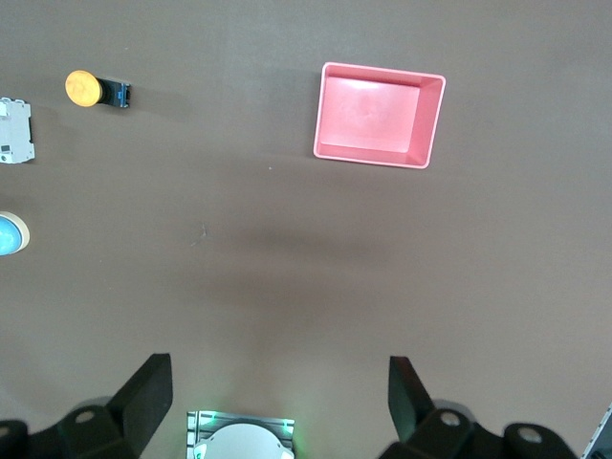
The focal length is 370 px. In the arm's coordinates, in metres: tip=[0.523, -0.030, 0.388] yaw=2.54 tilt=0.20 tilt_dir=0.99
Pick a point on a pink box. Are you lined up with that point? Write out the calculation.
Pink box: at (380, 115)
Going straight down, the gripper lands at: (296, 188)
Error right in the picture ~ 0.116 m
Error up in the picture ~ 0.101 m
Picture right, in the arm's axes = (cos(yaw), sin(yaw)) = (cos(2.54), sin(2.54)) = (-0.824, 0.566)
Picture up, in the arm's axes = (-sin(yaw), cos(yaw)) = (-0.566, -0.824)
Move = error right * picture right + error up * picture up = 0.116 * (-0.824, 0.566) + 0.101 * (-0.566, -0.824) = (-0.153, -0.018) m
Target = tip + move = (0.523, -0.030) + (-0.153, -0.018) = (0.370, -0.048) m
Distance to move = sqrt((-0.153)**2 + (-0.018)**2) = 0.154 m
Lined up (within 0.02 m)? 0.154 >= 0.02, so no
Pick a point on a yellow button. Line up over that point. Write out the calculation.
Yellow button: at (86, 88)
Going straight down, the gripper lands at: (296, 188)
Error right in the picture ~ -0.235 m
Error up in the picture ~ 0.137 m
Picture right, in the arm's axes = (cos(yaw), sin(yaw)) = (cos(2.54), sin(2.54)) = (-0.824, 0.566)
Picture up, in the arm's axes = (-sin(yaw), cos(yaw)) = (-0.566, -0.824)
Move = error right * picture right + error up * picture up = -0.235 * (-0.824, 0.566) + 0.137 * (-0.566, -0.824) = (0.116, -0.246) m
Target = tip + move = (0.523, -0.030) + (0.116, -0.246) = (0.639, -0.276) m
Distance to move = sqrt(0.116**2 + (-0.246)**2) = 0.272 m
Lined up before the move (within 0.02 m)? 0.272 >= 0.02, so no
